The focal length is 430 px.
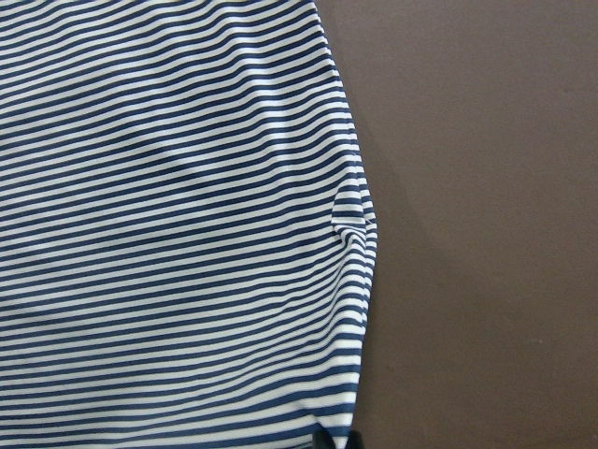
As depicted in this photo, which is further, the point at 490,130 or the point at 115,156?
the point at 115,156

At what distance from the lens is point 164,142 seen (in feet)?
0.833

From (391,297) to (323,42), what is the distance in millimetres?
145

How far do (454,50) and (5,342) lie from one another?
31.1 centimetres

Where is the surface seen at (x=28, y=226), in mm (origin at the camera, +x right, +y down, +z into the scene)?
(-168, 2, 267)

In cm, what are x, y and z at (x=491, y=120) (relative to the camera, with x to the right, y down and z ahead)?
(10.0, -5.4, 22.6)

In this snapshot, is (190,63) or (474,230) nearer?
(474,230)

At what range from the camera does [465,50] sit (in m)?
0.228

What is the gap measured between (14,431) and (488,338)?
0.896 ft

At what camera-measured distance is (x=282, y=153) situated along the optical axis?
24.1 cm

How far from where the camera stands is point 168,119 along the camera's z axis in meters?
0.256

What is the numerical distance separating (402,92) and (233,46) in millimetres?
100

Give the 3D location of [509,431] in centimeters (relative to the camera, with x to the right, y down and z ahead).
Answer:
(10.8, 10.8, 22.3)

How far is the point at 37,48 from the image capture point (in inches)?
10.65

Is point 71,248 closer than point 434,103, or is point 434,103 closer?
point 434,103

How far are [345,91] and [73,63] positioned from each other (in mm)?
169

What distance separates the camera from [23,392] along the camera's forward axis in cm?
25.4

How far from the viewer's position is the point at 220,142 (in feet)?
0.818

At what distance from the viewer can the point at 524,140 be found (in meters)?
0.223

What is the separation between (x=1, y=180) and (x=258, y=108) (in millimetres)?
171

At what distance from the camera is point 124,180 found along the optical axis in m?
0.258
